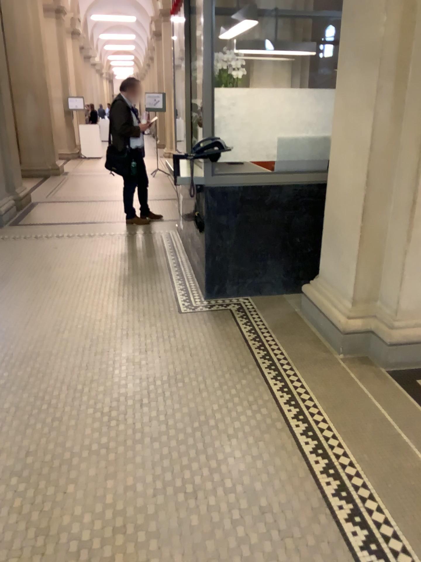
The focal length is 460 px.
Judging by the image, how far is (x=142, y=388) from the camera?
2568 millimetres

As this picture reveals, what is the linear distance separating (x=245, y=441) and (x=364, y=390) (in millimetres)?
784

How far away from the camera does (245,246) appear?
12.1 feet

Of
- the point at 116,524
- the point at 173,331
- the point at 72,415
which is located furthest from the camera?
the point at 173,331

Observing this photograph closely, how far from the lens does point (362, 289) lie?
2.89 m

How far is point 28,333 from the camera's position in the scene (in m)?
3.20

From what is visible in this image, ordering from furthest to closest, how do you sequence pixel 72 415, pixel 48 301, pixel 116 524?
pixel 48 301 → pixel 72 415 → pixel 116 524

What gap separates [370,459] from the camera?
2.03 m

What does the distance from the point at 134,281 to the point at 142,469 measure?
235cm

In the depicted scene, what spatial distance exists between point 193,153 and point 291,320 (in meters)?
1.39

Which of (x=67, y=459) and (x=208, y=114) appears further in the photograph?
(x=208, y=114)

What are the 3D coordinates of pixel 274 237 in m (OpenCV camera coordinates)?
(0.50, -0.34, 3.70)

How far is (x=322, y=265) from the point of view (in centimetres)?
332

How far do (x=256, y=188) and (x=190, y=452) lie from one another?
6.93 feet

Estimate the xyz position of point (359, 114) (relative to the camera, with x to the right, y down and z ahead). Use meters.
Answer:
(0.85, -0.95, 2.67)

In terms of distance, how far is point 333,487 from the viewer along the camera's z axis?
188 centimetres

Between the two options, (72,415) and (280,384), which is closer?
(72,415)

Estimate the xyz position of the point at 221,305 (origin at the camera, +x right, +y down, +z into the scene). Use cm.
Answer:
(8, 20, 367)

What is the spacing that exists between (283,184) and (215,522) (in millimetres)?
2517

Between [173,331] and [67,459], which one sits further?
[173,331]

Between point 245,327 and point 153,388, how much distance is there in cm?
97

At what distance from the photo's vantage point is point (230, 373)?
2725 millimetres

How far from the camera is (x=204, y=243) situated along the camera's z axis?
363 centimetres
